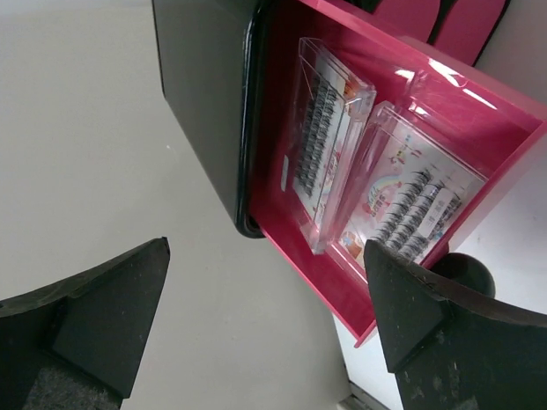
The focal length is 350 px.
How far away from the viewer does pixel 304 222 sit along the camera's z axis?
25.3 cm

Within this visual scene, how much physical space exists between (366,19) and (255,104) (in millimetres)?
67

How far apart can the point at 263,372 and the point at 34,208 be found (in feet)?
1.39

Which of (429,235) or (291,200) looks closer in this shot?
(429,235)

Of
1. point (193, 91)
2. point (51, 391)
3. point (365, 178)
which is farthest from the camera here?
point (193, 91)

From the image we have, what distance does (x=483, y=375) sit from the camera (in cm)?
6.4

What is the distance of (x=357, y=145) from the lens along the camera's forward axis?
18.2 centimetres

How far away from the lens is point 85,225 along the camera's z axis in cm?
48.6

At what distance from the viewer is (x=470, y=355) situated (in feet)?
0.22

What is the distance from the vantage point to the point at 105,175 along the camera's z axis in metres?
0.50

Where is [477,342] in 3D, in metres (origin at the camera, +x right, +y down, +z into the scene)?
(0.039, 0.026, 0.065)

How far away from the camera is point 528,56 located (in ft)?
0.71

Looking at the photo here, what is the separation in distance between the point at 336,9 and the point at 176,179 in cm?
43.6

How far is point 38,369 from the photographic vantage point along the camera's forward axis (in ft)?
0.23

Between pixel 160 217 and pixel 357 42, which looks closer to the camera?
pixel 357 42

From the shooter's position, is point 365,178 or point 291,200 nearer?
point 365,178

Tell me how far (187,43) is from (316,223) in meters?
0.15

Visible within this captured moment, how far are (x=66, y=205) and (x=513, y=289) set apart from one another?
0.53m

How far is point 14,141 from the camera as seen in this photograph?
46.0 cm

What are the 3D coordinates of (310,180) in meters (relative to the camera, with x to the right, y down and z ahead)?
(0.025, -0.016, 0.231)

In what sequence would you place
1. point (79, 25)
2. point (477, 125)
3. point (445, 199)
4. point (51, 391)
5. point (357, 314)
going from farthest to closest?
1. point (79, 25)
2. point (357, 314)
3. point (445, 199)
4. point (477, 125)
5. point (51, 391)

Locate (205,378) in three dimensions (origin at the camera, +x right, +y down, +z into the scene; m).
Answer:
(-0.106, 0.271, 0.536)

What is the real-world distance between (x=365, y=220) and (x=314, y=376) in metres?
0.48
